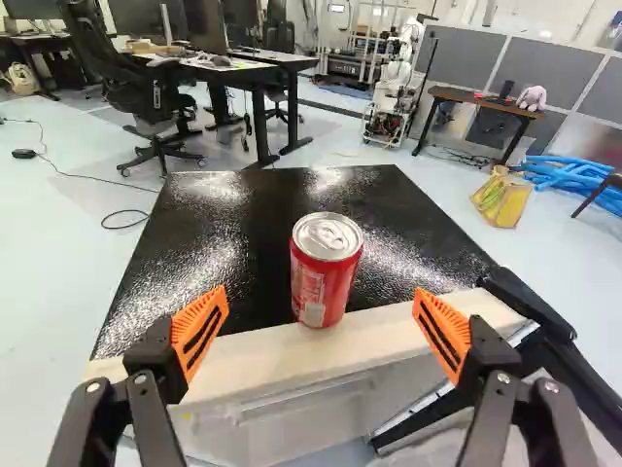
Between the red can @ (327,274) and point (431,214), the one that comes first in depth is the red can @ (327,274).
The distance of point (519,258) from the red can @ (327,274) is about 1.94 metres.
The distance from the camera to point (144,132) is 1.75 metres.
As for point (123,16) and point (519,258), the farther away is point (123,16).
Comparing point (553,165) and point (63,231), the more distant object is point (553,165).
The estimated depth of point (140,188) from the camera is 1.73 metres.
